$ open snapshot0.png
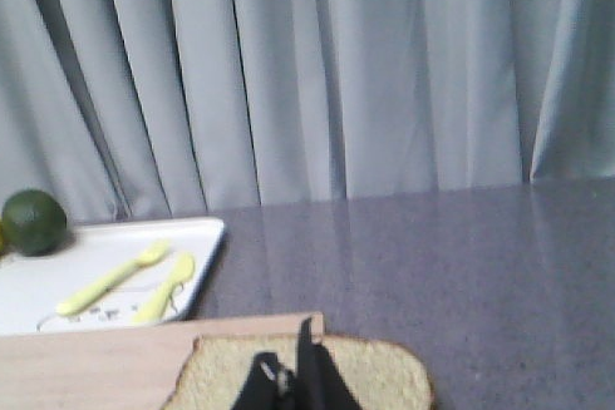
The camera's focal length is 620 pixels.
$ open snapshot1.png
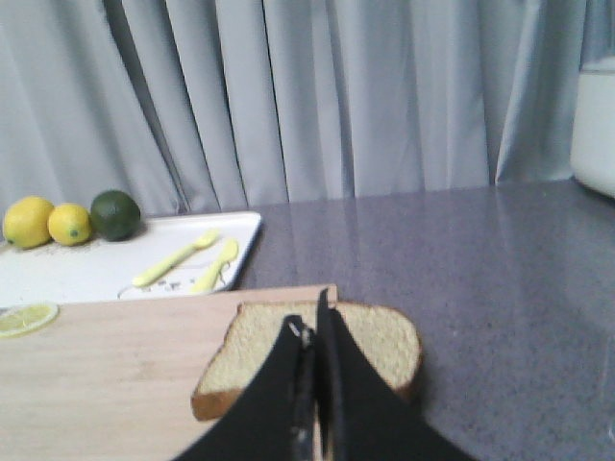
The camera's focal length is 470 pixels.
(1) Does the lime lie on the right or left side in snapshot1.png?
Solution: left
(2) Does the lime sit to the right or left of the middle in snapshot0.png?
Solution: left
